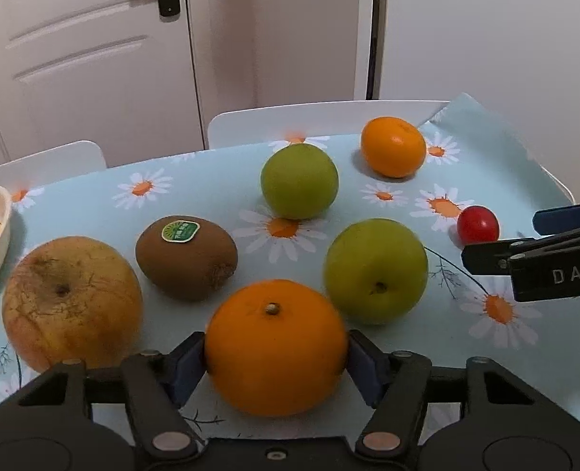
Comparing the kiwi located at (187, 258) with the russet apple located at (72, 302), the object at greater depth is the kiwi.
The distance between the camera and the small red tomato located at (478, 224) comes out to nine inches.
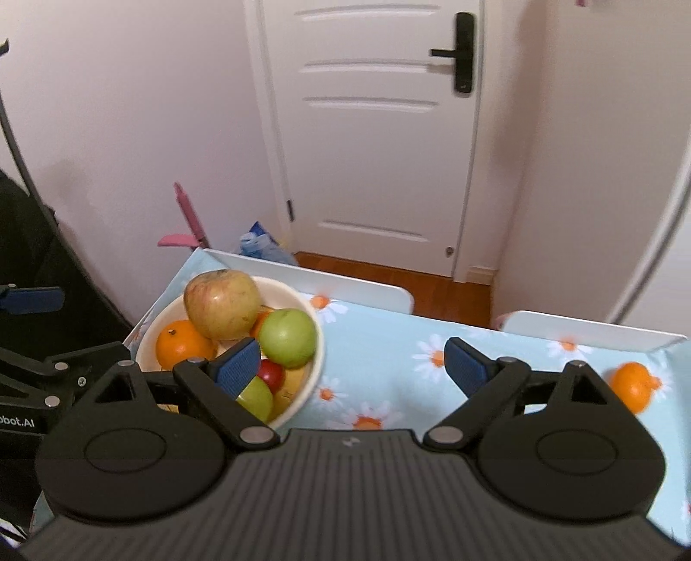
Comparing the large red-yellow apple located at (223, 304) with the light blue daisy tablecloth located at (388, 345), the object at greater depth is the light blue daisy tablecloth.
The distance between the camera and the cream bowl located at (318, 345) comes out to eleven inches.
